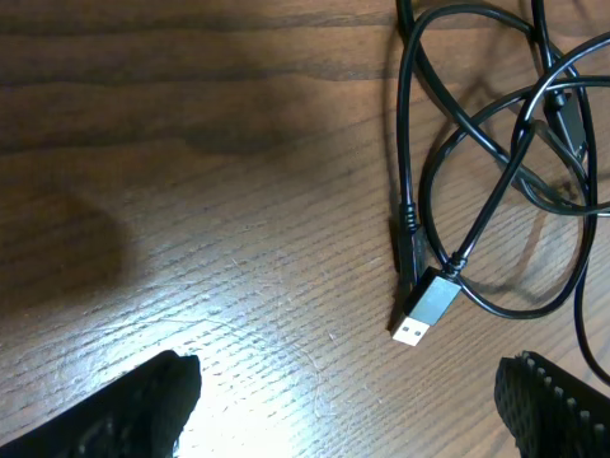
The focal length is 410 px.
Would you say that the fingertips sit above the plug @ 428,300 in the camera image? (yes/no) No.
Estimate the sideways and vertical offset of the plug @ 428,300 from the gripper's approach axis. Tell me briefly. Go 3.2 centimetres to the right and 2.6 centimetres down.
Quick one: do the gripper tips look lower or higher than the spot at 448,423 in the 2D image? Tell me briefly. The gripper tips are higher in the 2D image.
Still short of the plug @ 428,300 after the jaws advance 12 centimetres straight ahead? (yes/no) No.
